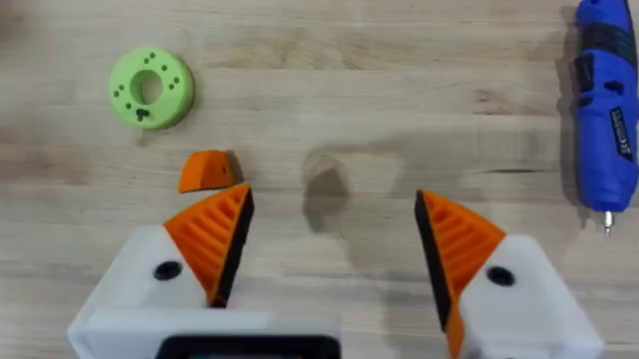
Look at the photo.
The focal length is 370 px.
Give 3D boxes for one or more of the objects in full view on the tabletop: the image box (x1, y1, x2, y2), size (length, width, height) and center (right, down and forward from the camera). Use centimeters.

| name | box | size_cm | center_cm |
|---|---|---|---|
| orange plastic part | [179, 151, 236, 192] | [3.8, 2.7, 8.5] | [-10.9, -0.9, 36.5] |
| green plastic ring | [109, 47, 194, 129] | [9.1, 8.5, 2.5] | [-18.1, -9.8, 40.0] |

